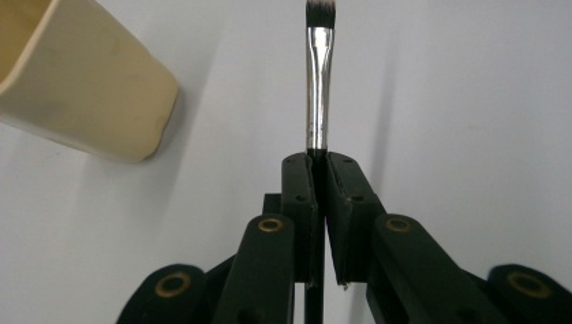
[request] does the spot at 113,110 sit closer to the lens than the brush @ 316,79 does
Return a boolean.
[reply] False
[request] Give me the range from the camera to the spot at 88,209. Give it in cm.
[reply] 24.3 centimetres
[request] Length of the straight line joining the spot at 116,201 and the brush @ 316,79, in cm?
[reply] 21.2 centimetres
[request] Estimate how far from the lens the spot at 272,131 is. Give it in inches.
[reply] 8.7 inches
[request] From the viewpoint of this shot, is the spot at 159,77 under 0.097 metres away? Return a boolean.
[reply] False
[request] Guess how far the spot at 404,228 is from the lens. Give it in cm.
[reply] 7.0 centimetres
